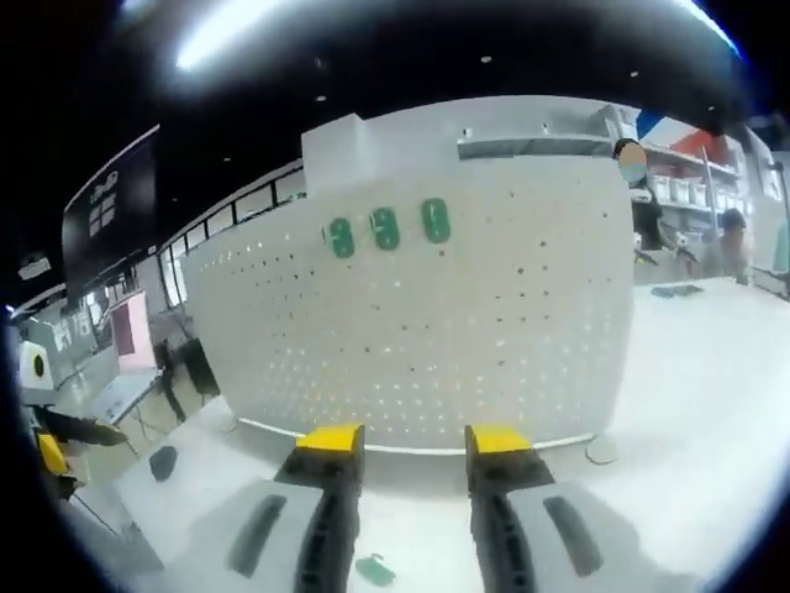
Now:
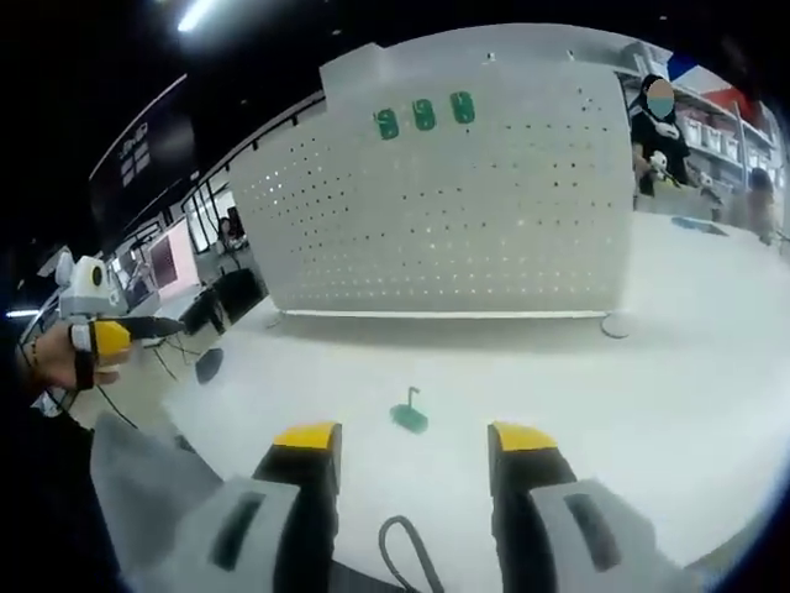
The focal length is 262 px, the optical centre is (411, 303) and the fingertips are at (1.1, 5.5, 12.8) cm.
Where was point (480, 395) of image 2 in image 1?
[453, 549]
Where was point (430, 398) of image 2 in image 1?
[398, 553]
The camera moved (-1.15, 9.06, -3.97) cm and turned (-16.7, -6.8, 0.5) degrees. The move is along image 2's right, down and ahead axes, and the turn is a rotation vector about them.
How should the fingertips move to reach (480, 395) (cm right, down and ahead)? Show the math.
In image 1: (453, 549)
Lens distortion: too large to triangulate
Depth by eye: about 28.3 cm
Right of the camera: about 8.0 cm
Down from the camera: about 10.8 cm
From the fingertips = (right, down, depth) - fingertips = (8.0, 10.8, 28.3) - (1.1, 5.5, 12.8) = (6.9, 5.3, 15.5) cm
Between the fingers? no
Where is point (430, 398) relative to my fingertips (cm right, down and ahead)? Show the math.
In image 1: (398, 553)
Lens distortion: too large to triangulate
Depth by eye: about 29.8 cm
Right of the camera: about 2.2 cm
Down from the camera: about 11.4 cm
From the fingertips = (right, down, depth) - fingertips = (2.2, 11.4, 29.8) - (1.1, 5.5, 12.8) = (1.1, 5.9, 17.0) cm
Between the fingers? no
